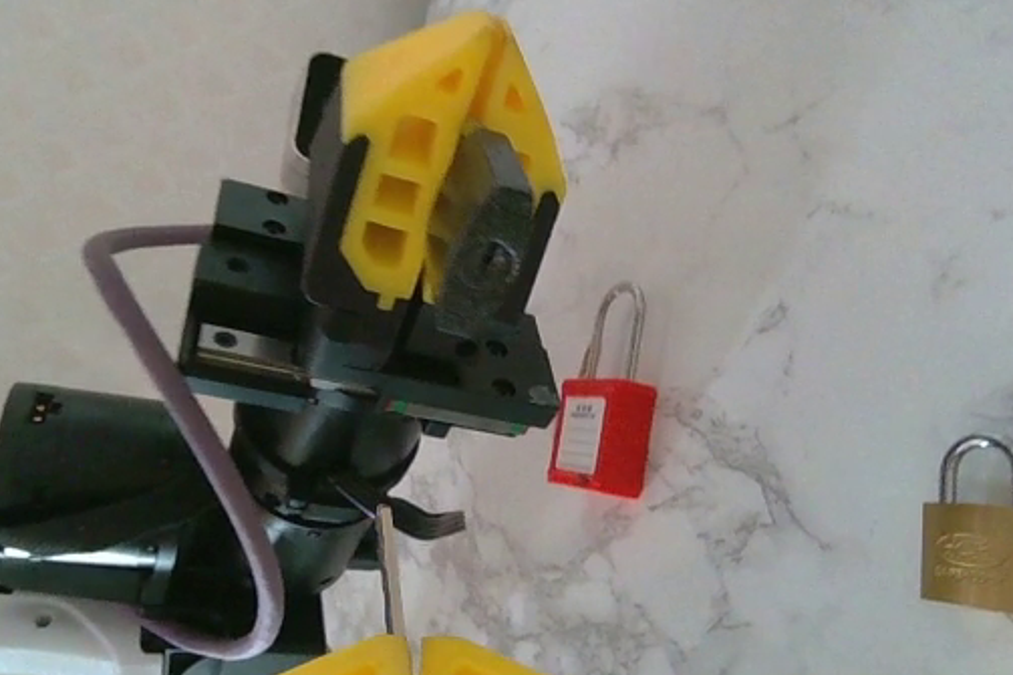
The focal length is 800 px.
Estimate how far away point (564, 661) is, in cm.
33.1
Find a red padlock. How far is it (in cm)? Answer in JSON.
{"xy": [603, 432], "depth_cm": 30.6}
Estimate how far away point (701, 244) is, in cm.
30.6
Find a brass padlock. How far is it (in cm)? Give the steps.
Location: (981, 549)
Edge pixels: (984, 610), (990, 437)
Size in the image = sqrt((990 - 984)**2 + (610 - 437)**2) = 173 px
True size ~ 4.2 cm
Depth = focal length * true size / size in the image = 800 * 4.2 / 173 = 19.4 cm
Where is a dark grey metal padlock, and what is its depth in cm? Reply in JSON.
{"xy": [488, 256], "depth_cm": 14.6}
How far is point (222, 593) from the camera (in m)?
0.28
